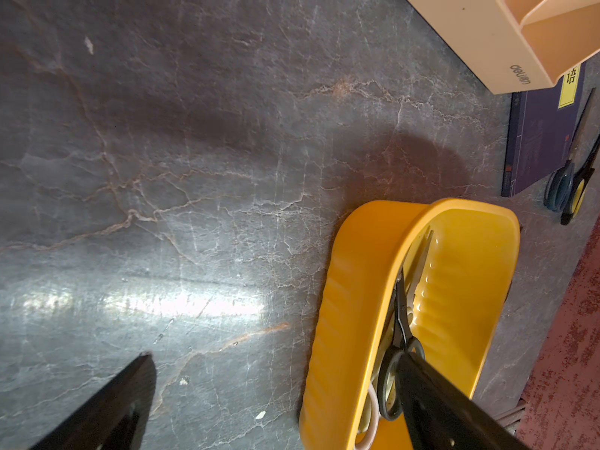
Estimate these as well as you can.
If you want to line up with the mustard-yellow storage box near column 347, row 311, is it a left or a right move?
right
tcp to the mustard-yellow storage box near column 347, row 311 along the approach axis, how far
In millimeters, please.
It's 63 millimeters.
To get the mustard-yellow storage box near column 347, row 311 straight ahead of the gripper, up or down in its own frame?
The gripper should go down.
